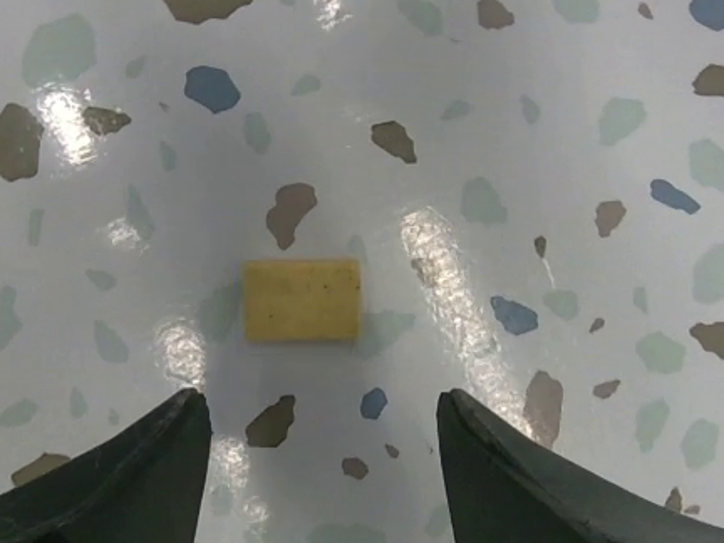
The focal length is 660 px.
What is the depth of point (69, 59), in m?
0.184
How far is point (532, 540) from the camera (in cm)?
8.2
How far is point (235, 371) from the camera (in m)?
0.196
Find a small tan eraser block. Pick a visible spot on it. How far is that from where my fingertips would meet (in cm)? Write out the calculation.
Where the fingertips would meet: at (320, 403), depth ≈ 14.9 cm
Small tan eraser block: at (302, 299), depth ≈ 18.1 cm
Forward = object depth - fingertip depth = 18.1 - 14.9 = 3.2 cm
Right of the fingertips ≈ -0.5 cm
Down from the fingertips ≈ -2.5 cm
Total distance = √(forward² + right² + down²) = √(3.2² + (-0.5)² + (-2.5)²) = 4.1 cm
